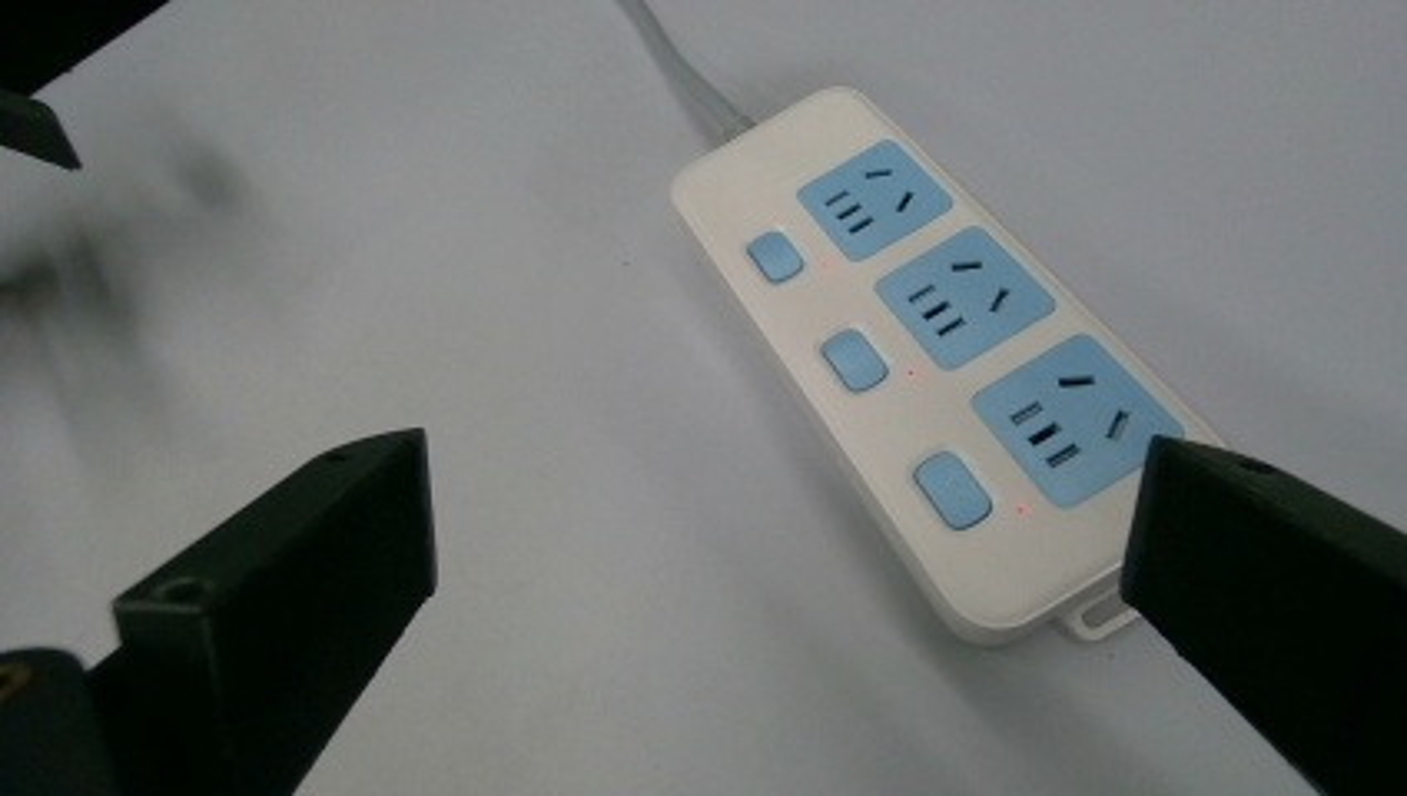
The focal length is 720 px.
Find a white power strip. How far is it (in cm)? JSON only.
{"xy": [983, 402], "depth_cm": 17.3}
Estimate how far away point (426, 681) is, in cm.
20.6
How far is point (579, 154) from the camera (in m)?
0.284
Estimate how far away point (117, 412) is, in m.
0.294
